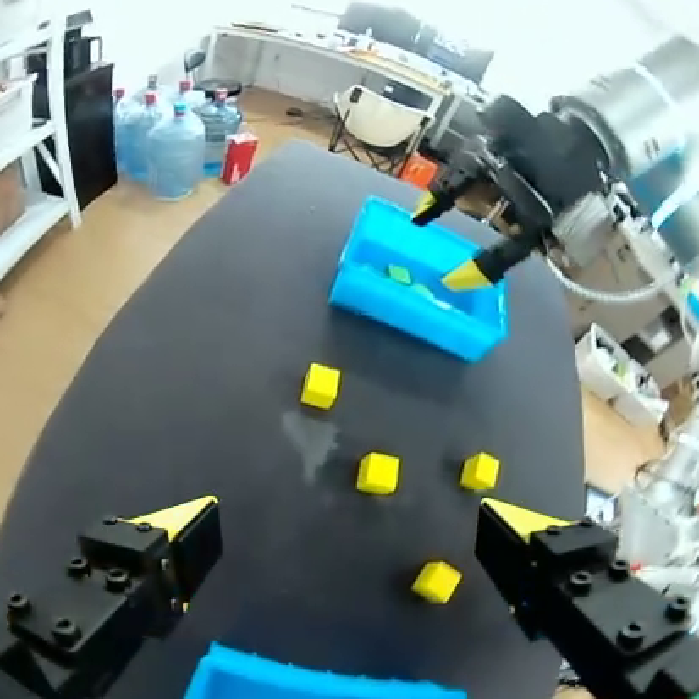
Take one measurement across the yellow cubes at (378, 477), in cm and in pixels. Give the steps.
Real span ≈ 4.2 cm
Endpoints: (378, 452), (378, 495)
Apparent span = 495 − 452 = 43 px
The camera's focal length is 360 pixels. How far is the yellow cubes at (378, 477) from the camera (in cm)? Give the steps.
Distance = focal length × real span ÷ apparent span = 360 × 4.2 ÷ 43 = 35.2 cm
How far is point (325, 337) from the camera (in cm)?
42.0
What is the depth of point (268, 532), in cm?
29.6
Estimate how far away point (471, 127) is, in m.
1.957
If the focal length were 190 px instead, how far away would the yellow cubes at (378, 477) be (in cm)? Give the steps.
Distance = focal length × real span ÷ apparent span = 190 × 4.2 ÷ 43 = 18.6 cm
